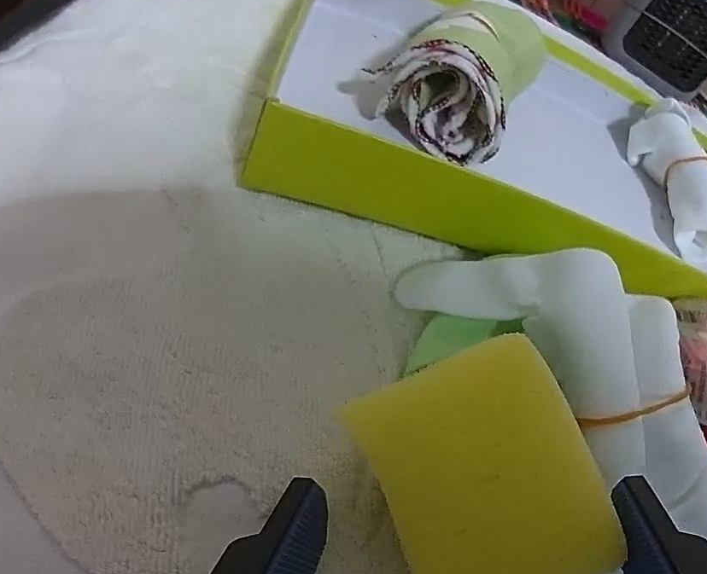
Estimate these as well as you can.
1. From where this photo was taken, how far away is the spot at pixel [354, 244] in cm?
17.3 cm.
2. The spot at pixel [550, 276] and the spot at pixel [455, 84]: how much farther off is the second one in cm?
Depth difference is 3.8 cm.
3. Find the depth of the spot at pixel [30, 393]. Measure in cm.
It's roughly 11.3 cm from the lens.
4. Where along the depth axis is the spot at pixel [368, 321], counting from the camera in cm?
That's 15.8 cm.
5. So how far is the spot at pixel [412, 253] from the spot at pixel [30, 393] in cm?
It's about 12.8 cm.
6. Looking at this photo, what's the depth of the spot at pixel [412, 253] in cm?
The camera is 18.0 cm from the spot at pixel [412, 253].
